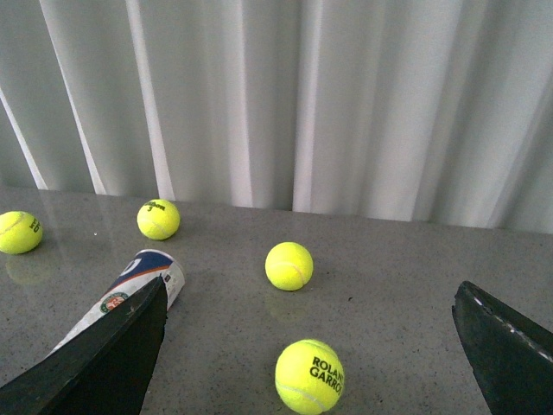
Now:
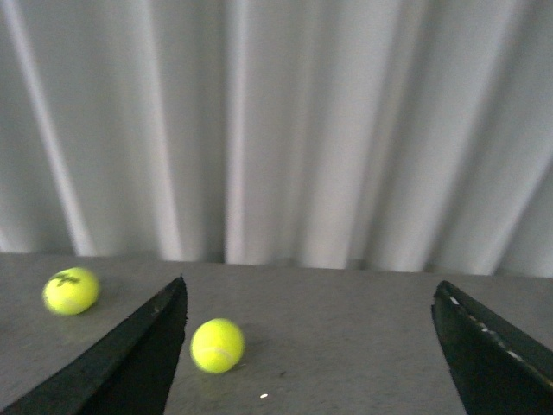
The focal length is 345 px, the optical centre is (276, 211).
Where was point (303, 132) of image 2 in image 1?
[374, 73]
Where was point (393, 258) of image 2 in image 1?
[463, 211]
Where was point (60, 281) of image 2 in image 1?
[150, 207]
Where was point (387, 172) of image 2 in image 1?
[460, 117]
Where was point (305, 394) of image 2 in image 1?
[373, 316]
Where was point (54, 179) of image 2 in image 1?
[144, 125]
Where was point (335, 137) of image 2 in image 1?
[407, 76]
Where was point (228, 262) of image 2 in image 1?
[295, 210]
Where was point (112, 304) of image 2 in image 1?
[191, 236]
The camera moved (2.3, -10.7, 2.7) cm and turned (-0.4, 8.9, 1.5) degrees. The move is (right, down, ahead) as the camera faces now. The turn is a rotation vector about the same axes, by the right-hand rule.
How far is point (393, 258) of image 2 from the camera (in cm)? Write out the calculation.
Match in image 1: (463, 211)
Lens distortion: small
Without the rotation = (463, 211) rotated by (0.4, -8.9, -1.5) degrees = (398, 205)
Shift in y = 205 − 258 = -53 px
Pixels from centre = 205 − 211 = -6 px
Depth = (focal length × move down − pixels from centre × move ahead) ÷ shift = (345 × (-10.7) − (-6) × 2.7) ÷ (-53) = (-3691.5 − (-16.2)) ÷ (-53) = -3675.3 ÷ (-53) = 69.3 cm
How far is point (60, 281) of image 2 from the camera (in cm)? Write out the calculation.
Match in image 1: (150, 207)
Lens distortion: small
Without the rotation = (150, 207) rotated by (0.4, -8.9, -1.5) degrees = (85, 208)
Shift in y = 208 − 281 = -73 px
Pixels from centre = 208 − 211 = -3 px
Depth = (focal length × move down − pixels from centre × move ahead) ÷ shift = (345 × (-10.7) − (-3) × 2.7) ÷ (-73) = (-3691.5 − (-8.1)) ÷ (-73) = -3683.4 ÷ (-73) = 50.5 cm
